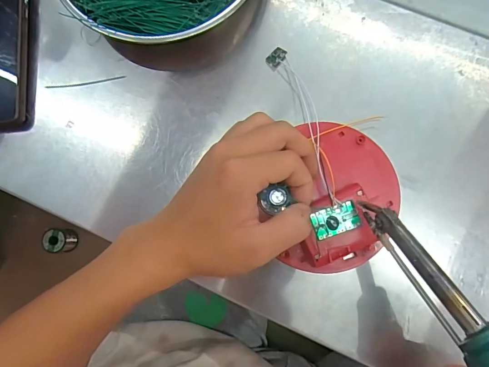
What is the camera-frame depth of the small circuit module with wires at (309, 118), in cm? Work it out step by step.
Edge pixels: (271, 53), (340, 203)
Physical size across the view ~ 13.8 cm
Size in pixels = sqrt((340 - 271)**2 + (203 - 53)**2) = 165 px
Focal length ~ 350 px
Depth = focal length * physical size / size in pixels = 350 * 13.8 / 165 = 29.3 cm
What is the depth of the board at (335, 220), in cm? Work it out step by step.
Edge pixels: (312, 227), (358, 211)
Physical size across the view ~ 3.7 cm
Size in pixels = sqrt((358 - 312)**2 + (227 - 211)**2) = 49 px
Depth = focal length * physical size / size in pixels = 350 * 3.7 / 49 = 26.4 cm
